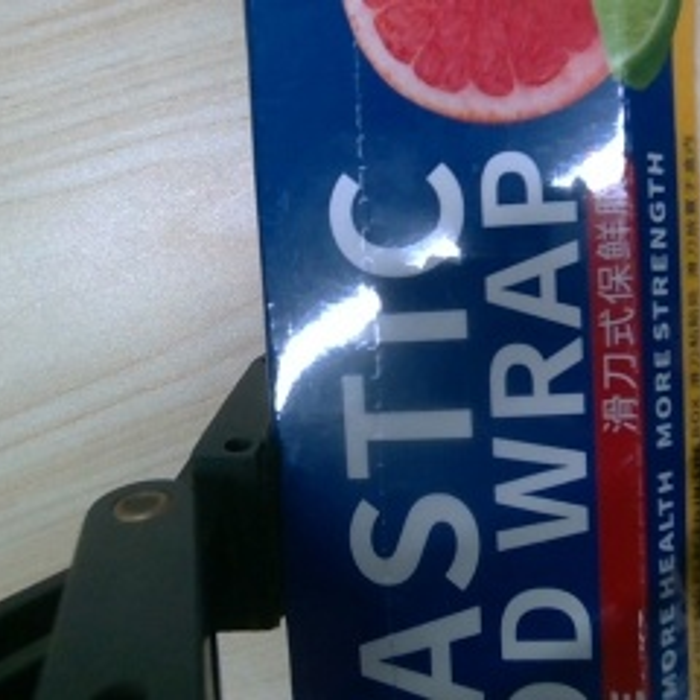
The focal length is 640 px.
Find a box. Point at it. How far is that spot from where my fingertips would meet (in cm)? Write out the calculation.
Where the fingertips would meet: at (462, 392), depth ≈ 11.4 cm
Box: at (473, 126), depth ≈ 5.7 cm
Forward = object depth − fingertip depth = 5.7 − 11.4 = -5.7 cm
Right of the fingertips ≈ -0.4 cm
Down from the fingertips ≈ -2.8 cm
Total distance = √(forward² + right² + down²) = √((-5.7)² + (-0.4)² + (-2.8)²) = 6.4 cm
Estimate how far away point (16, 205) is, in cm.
11.8
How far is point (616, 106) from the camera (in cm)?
5.8
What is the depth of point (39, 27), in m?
0.115
